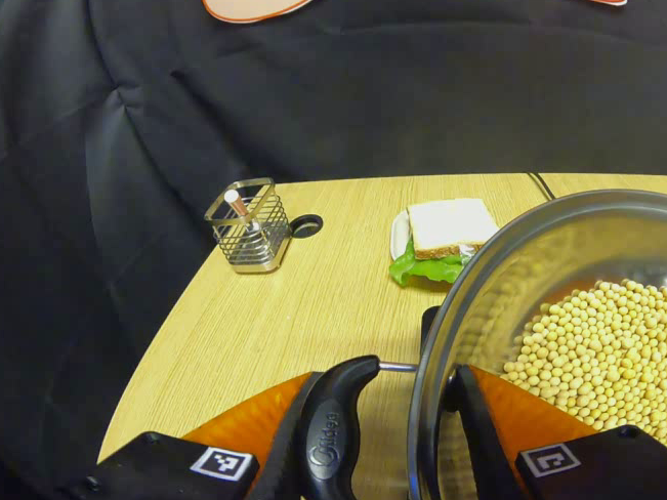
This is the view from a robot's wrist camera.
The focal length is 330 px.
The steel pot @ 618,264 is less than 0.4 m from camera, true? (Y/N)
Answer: Y.
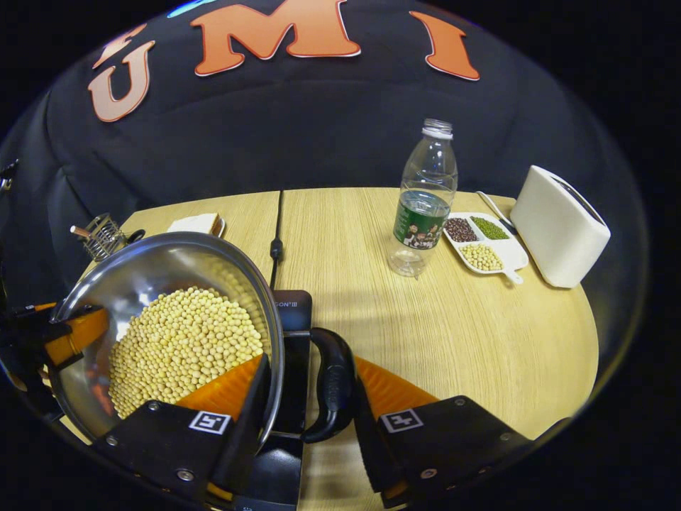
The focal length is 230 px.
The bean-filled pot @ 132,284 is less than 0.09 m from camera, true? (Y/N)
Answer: N.
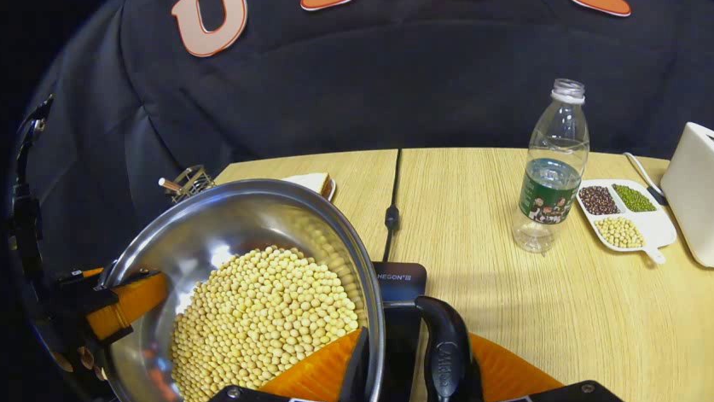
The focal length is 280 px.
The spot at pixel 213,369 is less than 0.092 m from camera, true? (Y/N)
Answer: N.
